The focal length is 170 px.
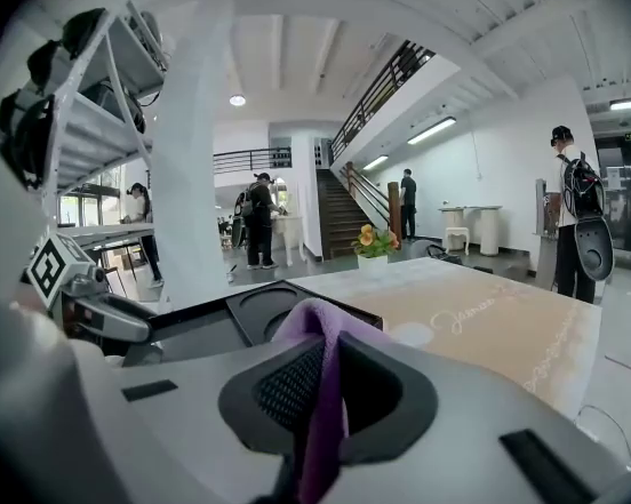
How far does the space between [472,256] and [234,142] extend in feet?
23.740

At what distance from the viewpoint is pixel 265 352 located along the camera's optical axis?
0.078 meters

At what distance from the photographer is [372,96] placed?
10.301 feet

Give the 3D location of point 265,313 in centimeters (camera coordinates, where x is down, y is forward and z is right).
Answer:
(7.3, 19.7, -6.0)

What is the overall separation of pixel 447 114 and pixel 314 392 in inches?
161.96

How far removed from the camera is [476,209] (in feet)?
7.140

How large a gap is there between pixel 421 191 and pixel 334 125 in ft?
14.492

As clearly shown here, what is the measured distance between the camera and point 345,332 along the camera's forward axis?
0.098m

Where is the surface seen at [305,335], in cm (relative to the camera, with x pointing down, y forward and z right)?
(5.2, 10.1, -0.7)

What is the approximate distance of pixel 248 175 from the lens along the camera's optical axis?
18.443 ft

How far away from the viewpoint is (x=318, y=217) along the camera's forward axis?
268.8 centimetres

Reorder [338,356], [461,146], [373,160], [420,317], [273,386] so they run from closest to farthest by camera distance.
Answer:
[273,386] < [338,356] < [420,317] < [461,146] < [373,160]

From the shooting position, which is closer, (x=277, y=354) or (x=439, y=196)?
(x=277, y=354)

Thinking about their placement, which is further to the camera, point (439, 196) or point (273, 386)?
point (439, 196)

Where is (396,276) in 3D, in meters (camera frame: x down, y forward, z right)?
(0.071, 0.469, 0.235)

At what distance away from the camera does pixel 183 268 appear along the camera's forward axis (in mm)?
666

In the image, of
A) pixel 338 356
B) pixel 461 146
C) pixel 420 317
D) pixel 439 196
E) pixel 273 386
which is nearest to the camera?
pixel 273 386

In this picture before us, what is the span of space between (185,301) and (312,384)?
2.805 ft

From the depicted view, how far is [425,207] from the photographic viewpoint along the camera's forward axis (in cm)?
350.2

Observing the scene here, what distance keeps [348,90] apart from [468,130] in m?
5.632

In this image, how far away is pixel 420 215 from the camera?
12.222 feet

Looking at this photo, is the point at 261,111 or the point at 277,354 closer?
the point at 277,354

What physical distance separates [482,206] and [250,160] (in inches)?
260.39
